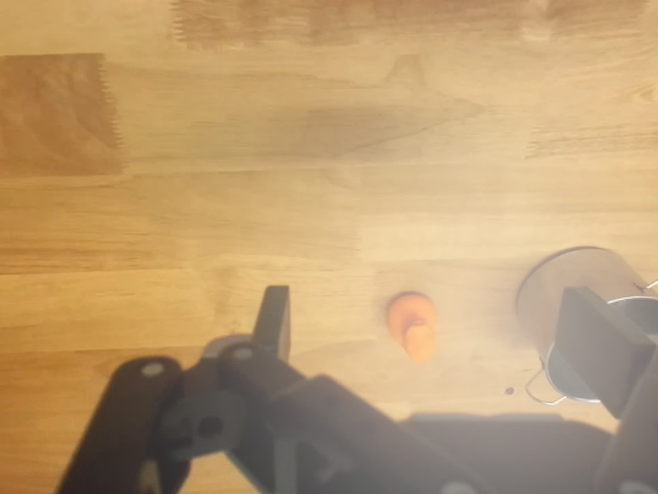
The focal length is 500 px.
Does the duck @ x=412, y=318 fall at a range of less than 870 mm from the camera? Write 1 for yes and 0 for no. 1
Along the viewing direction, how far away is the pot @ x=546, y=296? 351 mm.
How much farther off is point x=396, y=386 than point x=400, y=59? 141 mm.
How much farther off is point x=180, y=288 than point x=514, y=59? 79 mm.
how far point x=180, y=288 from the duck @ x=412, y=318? 177 mm.
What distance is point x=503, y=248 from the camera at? 373 mm.
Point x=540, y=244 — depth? 371 mm.
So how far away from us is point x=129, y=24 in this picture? 290 mm.
